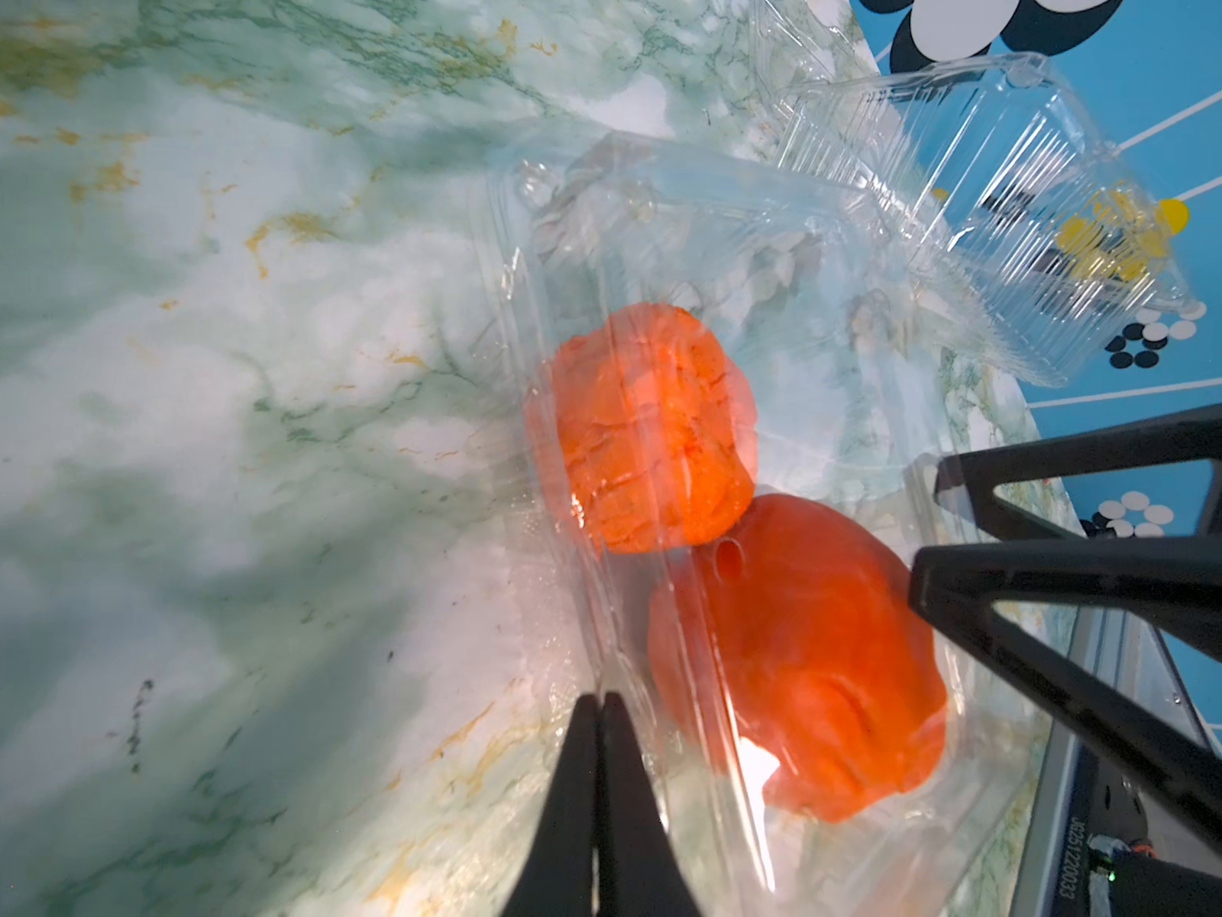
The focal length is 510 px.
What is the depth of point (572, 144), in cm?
20.7
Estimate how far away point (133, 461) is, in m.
0.109
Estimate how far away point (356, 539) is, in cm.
13.0
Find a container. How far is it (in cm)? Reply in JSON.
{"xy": [1025, 218], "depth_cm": 43.8}
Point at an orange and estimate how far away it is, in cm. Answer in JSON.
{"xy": [790, 590], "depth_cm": 12.6}
